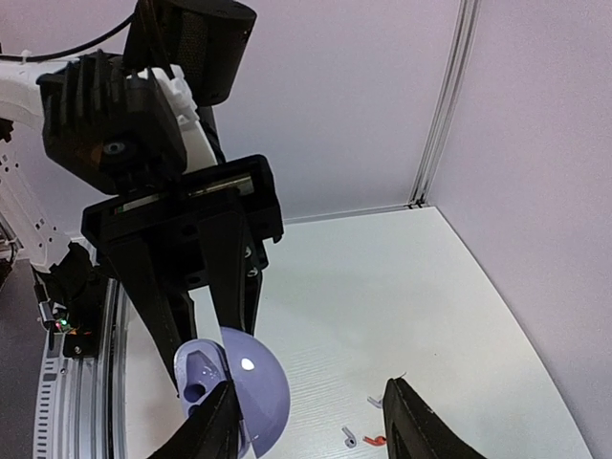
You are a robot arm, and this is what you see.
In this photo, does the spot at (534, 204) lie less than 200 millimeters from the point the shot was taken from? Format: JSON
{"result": false}

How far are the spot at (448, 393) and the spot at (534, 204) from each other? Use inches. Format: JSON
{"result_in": 13.9}

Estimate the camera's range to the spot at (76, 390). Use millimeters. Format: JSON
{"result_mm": 375}

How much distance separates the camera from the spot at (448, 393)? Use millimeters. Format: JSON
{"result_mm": 429}

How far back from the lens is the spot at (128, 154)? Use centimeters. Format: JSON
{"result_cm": 8.7}

